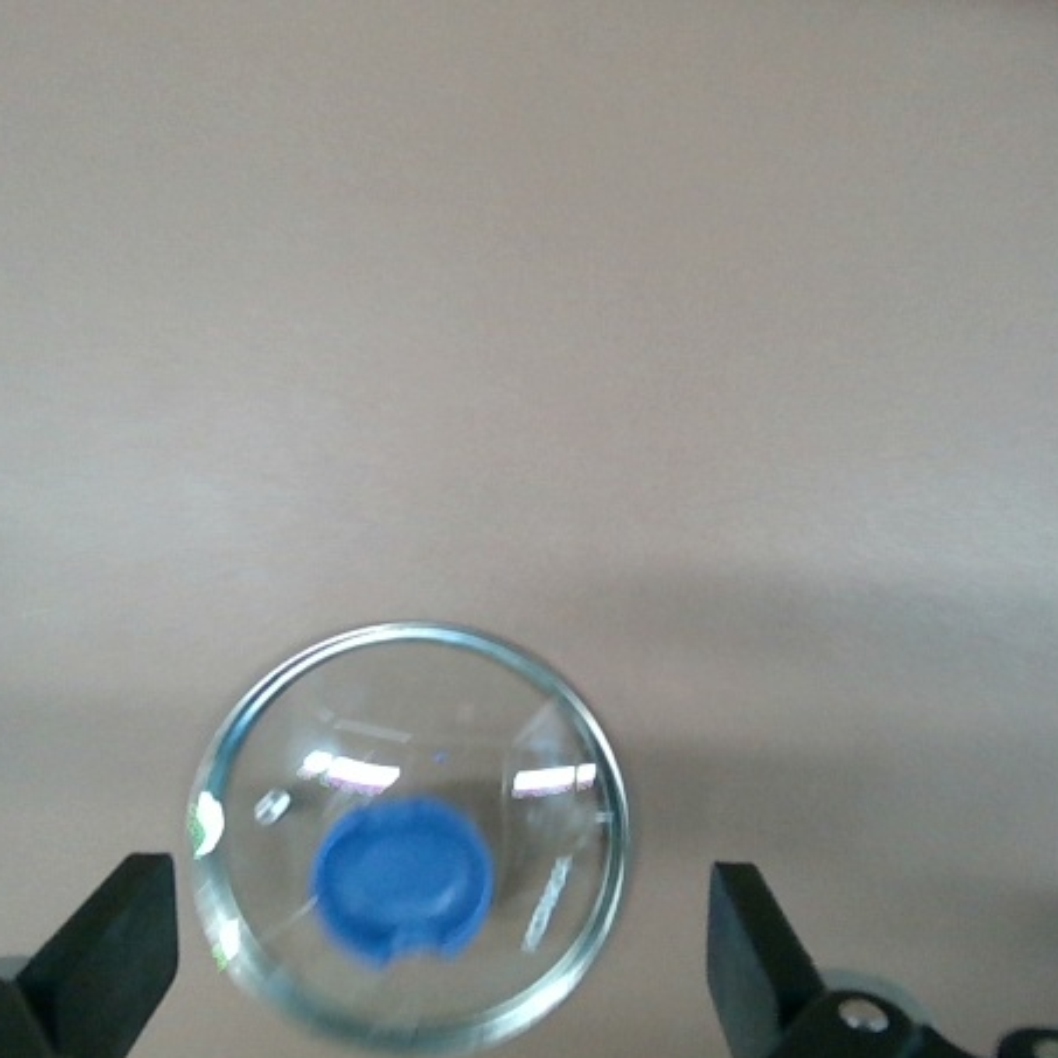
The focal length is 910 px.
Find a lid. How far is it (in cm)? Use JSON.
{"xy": [407, 827], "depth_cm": 30.9}
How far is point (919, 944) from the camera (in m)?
0.361
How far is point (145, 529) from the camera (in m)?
0.355
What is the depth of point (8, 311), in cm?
35.3
